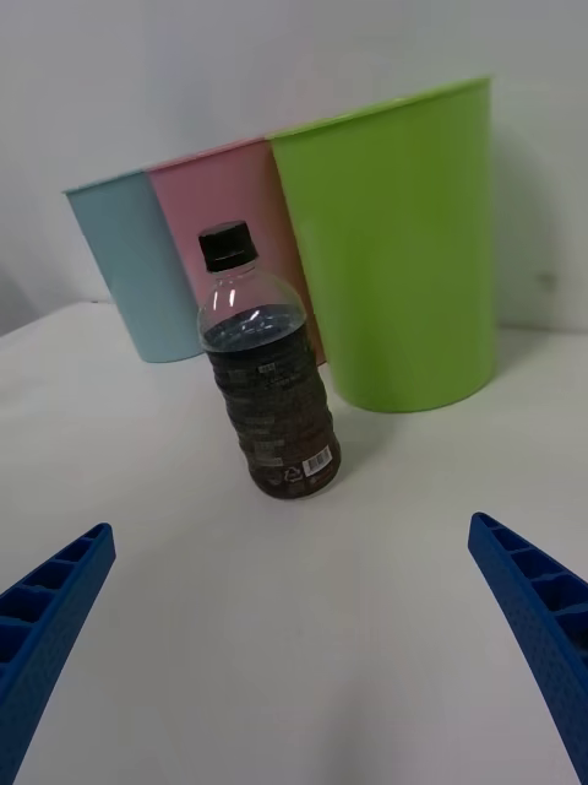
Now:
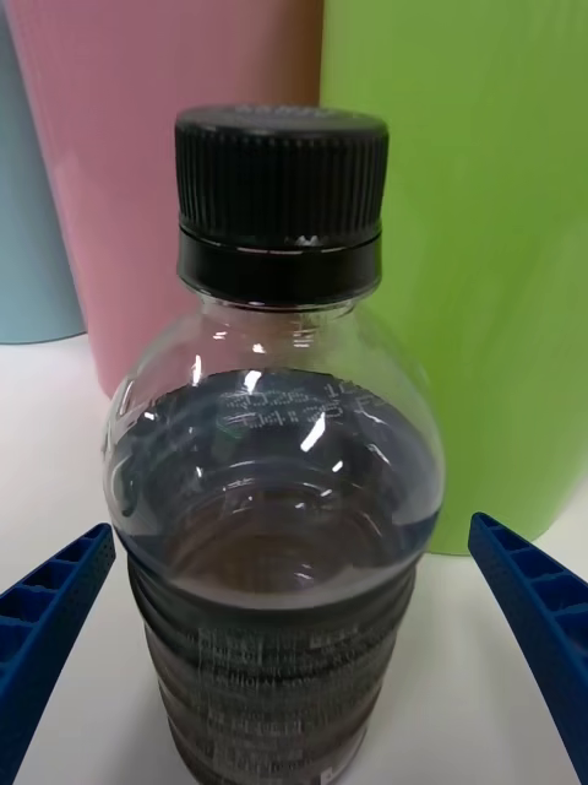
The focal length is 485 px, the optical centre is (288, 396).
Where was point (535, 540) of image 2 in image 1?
[461, 402]
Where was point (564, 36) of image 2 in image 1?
[337, 166]
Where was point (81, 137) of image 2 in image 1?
[192, 239]
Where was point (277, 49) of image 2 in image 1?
[268, 179]
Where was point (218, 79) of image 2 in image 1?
[244, 199]
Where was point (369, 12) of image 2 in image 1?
[283, 168]
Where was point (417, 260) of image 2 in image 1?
[328, 256]
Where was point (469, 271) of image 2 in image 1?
[347, 255]
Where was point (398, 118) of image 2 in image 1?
[302, 202]
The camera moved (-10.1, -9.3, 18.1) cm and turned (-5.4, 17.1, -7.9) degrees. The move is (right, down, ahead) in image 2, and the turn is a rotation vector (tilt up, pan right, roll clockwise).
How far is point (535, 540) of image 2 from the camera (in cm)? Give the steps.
Match in image 1: (461, 402)
Lens distortion: small
With the camera's turn undone = (461, 402) rotated by (5.4, -17.1, 7.9) degrees = (311, 370)
Shift in x = 311 - 535 = -224 px
Pixels from centre = 311 - 288 = 23 px
Depth = (focal length * move right - pixels from centre * move ahead) / shift = (485 * (-10.1) - 23 * 18.1) / (-224) = (-4898.5 - 416.3) / (-224) = -5314.8 / (-224) = 23.7 cm
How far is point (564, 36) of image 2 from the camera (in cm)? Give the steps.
Match in image 1: (337, 166)
Lens distortion: small
With the camera's turn undone = (337, 166) rotated by (5.4, -17.1, 7.9) degrees = (227, 105)
Shift in x = 227 - 564 = -337 px
Pixels from centre = 227 - 288 = -61 px
Depth = (focal length * move right - pixels from centre * move ahead) / shift = (485 * (-10.1) - (-61) * 18.1) / (-337) = (-4898.5 - (-1104.1)) / (-337) = -3794.4 / (-337) = 11.3 cm
